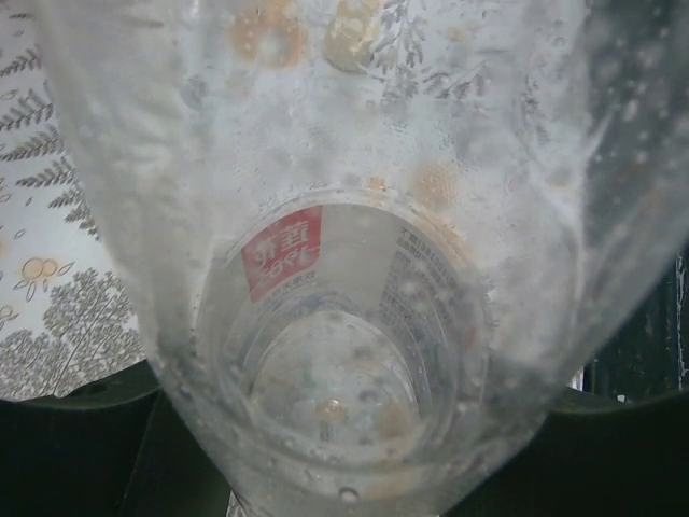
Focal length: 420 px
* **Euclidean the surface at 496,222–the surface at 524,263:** 32 millimetres
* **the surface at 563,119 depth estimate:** 302 millimetres
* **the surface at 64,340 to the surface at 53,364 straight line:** 12 millimetres
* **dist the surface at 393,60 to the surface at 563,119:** 131 millimetres
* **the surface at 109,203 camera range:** 246 millimetres
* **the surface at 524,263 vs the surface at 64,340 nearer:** the surface at 64,340
